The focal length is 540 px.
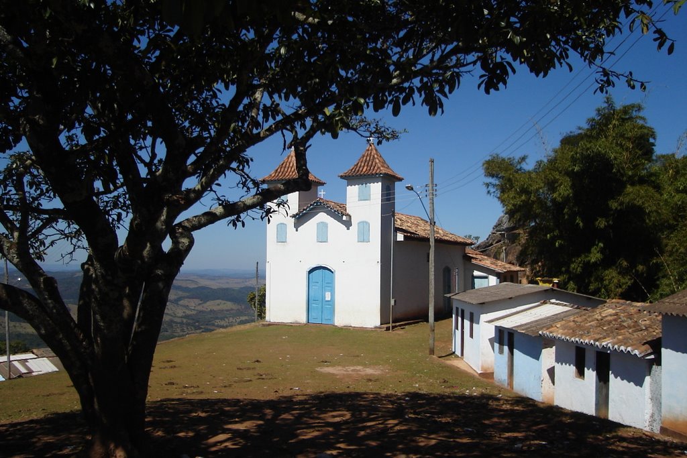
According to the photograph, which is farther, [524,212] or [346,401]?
[524,212]

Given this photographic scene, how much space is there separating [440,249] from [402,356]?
45.0 ft

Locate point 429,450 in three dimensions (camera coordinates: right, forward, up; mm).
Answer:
(1054, 6562, -2706)

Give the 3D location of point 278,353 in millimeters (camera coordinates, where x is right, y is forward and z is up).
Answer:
(-2217, 18203, -4230)

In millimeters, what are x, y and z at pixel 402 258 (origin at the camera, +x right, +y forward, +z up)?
(2924, 26750, -1471)

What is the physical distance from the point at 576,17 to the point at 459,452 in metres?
5.52

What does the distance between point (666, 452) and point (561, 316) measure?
21.6 ft

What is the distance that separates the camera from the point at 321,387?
12.3m

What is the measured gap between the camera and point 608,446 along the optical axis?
23.5ft

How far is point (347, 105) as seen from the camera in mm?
6875

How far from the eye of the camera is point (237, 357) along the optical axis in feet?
57.3

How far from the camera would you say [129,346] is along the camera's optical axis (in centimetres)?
571

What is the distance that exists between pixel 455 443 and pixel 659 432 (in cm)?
470

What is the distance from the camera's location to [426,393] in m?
11.8

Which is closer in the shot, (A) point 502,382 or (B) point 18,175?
(B) point 18,175

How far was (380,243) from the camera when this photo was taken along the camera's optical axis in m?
24.9

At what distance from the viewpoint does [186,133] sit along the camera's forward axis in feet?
28.2

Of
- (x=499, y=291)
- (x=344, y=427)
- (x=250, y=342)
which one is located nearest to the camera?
(x=344, y=427)

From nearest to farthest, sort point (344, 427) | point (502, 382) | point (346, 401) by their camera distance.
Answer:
point (344, 427) < point (346, 401) < point (502, 382)

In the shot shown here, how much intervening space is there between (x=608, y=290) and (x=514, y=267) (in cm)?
1213

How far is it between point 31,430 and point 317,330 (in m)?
17.1

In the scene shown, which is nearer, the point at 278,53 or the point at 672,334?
the point at 278,53

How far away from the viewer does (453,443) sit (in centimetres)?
700
